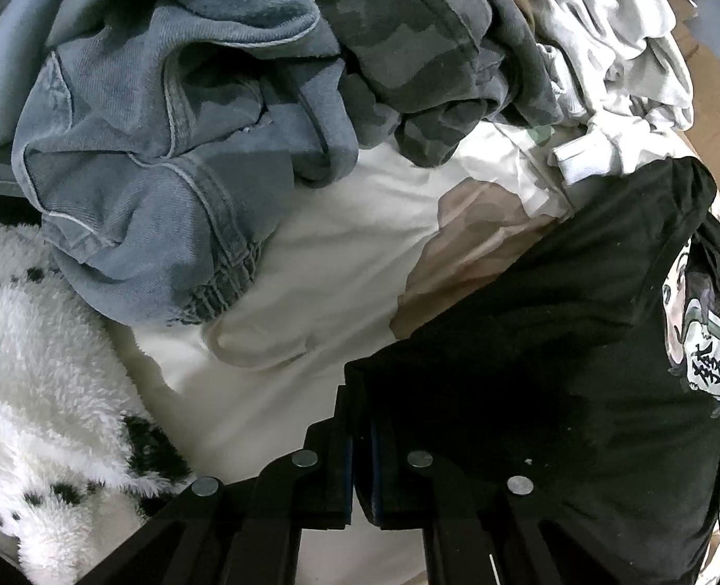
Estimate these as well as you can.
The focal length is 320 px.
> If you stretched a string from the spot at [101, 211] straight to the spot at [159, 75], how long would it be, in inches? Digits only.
2.8
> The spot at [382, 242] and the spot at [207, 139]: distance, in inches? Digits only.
5.2
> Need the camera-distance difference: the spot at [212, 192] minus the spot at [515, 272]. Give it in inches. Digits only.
-2.7
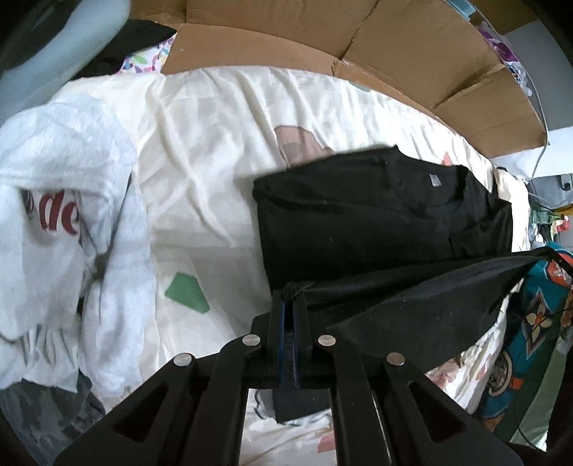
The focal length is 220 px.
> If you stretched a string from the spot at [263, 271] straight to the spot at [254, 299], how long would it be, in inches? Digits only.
1.3
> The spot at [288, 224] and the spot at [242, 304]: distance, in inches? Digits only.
4.0
